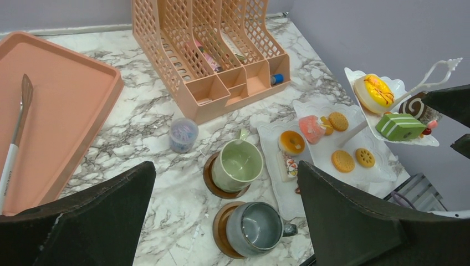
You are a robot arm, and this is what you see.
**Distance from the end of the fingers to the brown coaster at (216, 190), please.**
14.3 in

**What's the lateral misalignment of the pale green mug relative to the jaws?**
Right by 0.4 in

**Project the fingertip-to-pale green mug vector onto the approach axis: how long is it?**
8.4 in

